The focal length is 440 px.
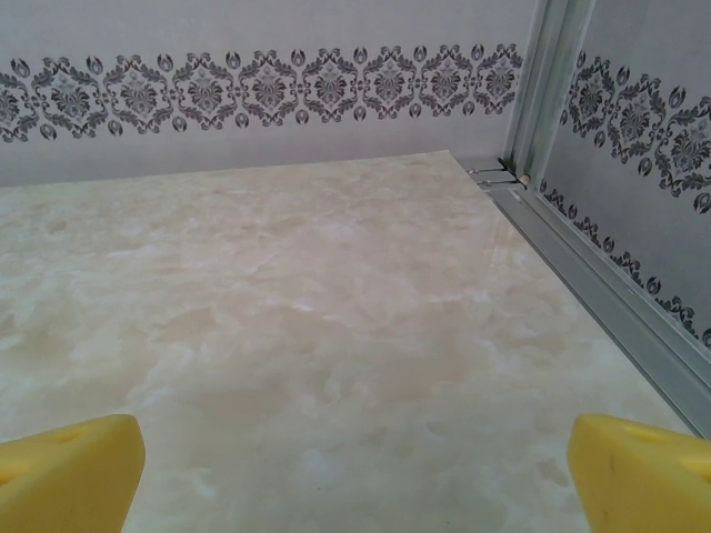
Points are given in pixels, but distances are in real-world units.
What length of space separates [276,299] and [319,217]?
10.2 centimetres

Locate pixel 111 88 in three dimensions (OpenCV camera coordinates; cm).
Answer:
(-21.3, -16.0, 37.8)

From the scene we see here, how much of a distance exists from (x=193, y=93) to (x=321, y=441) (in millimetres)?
332

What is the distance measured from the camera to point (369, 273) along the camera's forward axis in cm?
30.7

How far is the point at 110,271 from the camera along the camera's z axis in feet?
0.97

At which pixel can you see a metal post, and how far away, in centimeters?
(547, 78), 42.7 centimeters

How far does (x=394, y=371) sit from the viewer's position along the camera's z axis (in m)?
0.24

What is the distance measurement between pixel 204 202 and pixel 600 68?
363mm

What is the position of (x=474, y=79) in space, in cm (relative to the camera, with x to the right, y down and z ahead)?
(11.9, -19.2, 43.6)

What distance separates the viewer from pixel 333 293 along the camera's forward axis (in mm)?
289

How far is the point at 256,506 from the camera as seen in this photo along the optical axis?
18.3cm

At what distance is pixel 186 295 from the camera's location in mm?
281

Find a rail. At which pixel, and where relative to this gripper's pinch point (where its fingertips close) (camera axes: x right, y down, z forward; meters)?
[600,289], offset (0.171, -0.023, 0.211)

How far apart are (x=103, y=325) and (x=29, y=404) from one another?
0.06m

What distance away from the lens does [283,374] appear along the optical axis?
0.778 feet

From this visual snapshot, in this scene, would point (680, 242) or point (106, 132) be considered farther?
point (106, 132)

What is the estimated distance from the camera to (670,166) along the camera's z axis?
0.32 metres

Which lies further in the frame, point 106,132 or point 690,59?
point 106,132

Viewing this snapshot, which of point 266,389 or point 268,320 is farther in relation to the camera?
point 268,320

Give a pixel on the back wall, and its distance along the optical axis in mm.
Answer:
(278, 89), 406 mm
